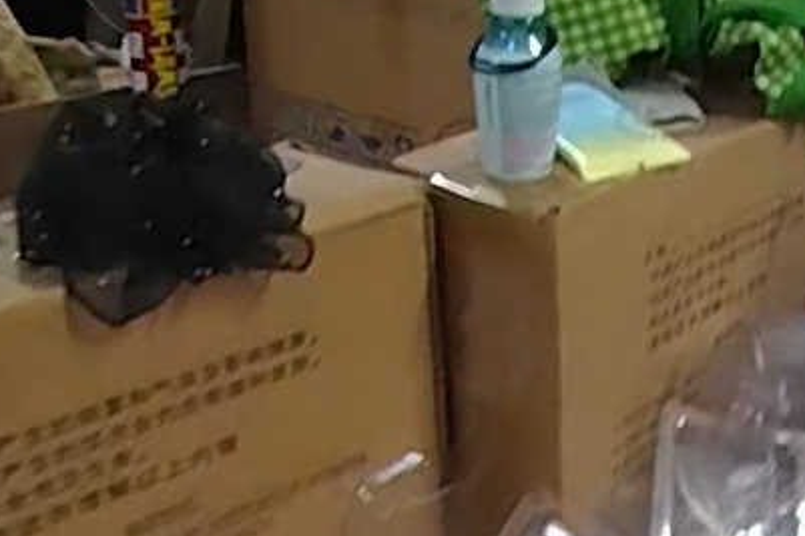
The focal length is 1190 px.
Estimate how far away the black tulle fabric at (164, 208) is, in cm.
44.9
